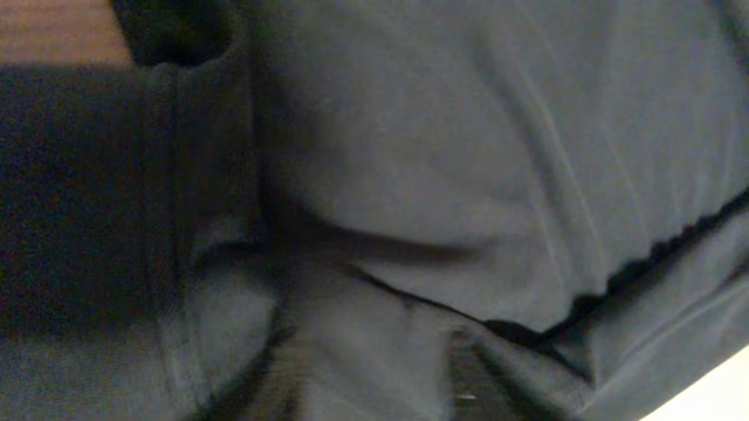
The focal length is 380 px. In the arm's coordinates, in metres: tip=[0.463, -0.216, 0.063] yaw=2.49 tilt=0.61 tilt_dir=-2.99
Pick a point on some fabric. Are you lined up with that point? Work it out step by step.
Fabric: at (393, 218)
Where the gripper would land if it went straight down: (308, 293)
Error right in the image ≈ 0.042 m
Error up in the image ≈ 0.028 m
Image right, in the arm's axes = (cos(yaw), sin(yaw)) = (cos(2.49), sin(2.49)) = (-0.795, 0.606)
Image up, in the arm's axes = (-sin(yaw), cos(yaw)) = (-0.606, -0.795)
Move = error right · image right + error up · image up = 0.042 · (-0.795, 0.606) + 0.028 · (-0.606, -0.795) = (-0.050, 0.003) m
New position = tip + move = (0.463, -0.216) + (-0.050, 0.003) = (0.413, -0.213) m
Length of the move = √((-0.050)² + 0.003²) = 0.050 m
Lined up (within 0.02 m)? 0.050 ≥ 0.02, so no
